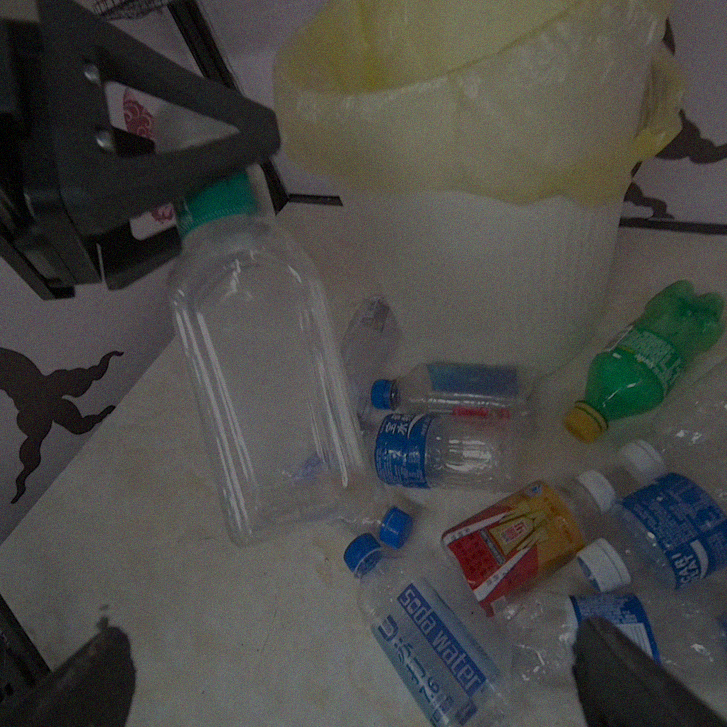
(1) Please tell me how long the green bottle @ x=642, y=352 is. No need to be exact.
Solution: About 6 in
